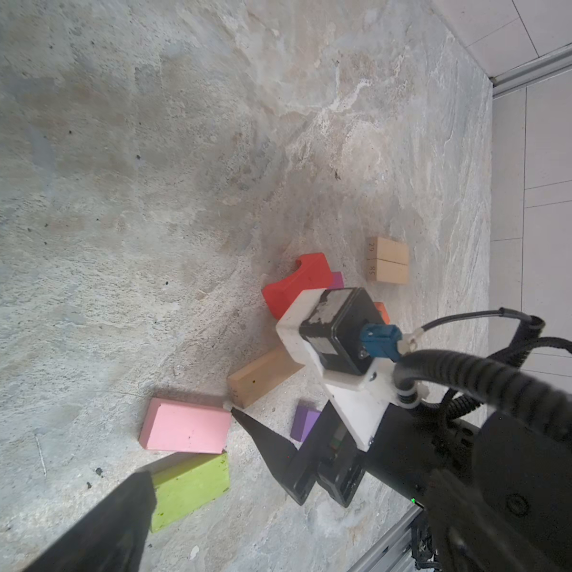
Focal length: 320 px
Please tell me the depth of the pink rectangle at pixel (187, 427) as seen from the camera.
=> Roughly 225 mm
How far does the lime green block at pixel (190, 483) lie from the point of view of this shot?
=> Roughly 229 mm
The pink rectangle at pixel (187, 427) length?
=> Roughly 62 mm
